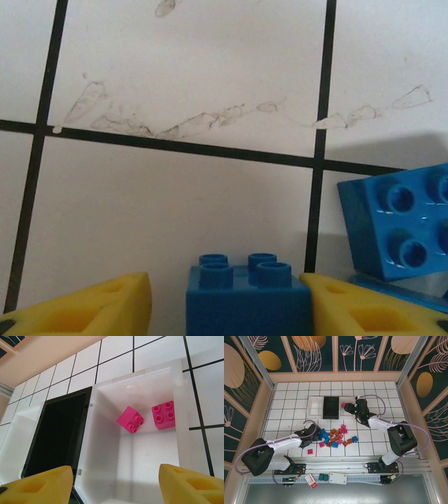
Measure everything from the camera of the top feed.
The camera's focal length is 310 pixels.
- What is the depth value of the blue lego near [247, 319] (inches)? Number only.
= 3.0
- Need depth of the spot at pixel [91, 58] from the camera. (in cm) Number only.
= 11.2
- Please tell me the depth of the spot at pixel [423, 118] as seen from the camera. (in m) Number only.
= 0.119
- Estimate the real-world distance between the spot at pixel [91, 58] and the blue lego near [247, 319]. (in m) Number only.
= 0.100
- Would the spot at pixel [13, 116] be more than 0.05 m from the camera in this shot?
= Yes.
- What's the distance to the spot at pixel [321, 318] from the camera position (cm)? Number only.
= 7.3
